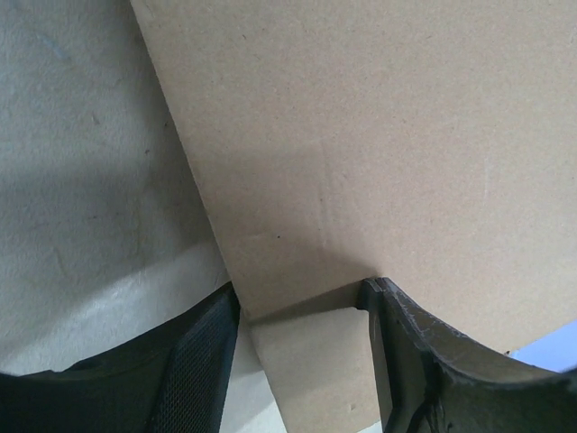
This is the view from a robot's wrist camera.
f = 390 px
**Report the depth value at the spot at pixel 288,77. Roughly is fine.**
~0.10 metres.

**From this vantage point, how far off is the spot at pixel 122,377? Roughly is fine.**
~0.06 metres.

**Between the spot at pixel 241,289 and the spot at pixel 393,22, what's the distance? Roughly is fine.**
~0.09 metres.

**Which is nearer in depth, the spot at pixel 465,397 or the spot at pixel 393,22?**
The spot at pixel 465,397.

**From where this photo was taken, how far away is the spot at pixel 46,271? Roughly is fine.**
~0.14 metres.

**Farther one, the spot at pixel 241,289 or the spot at pixel 435,329?**
The spot at pixel 241,289.

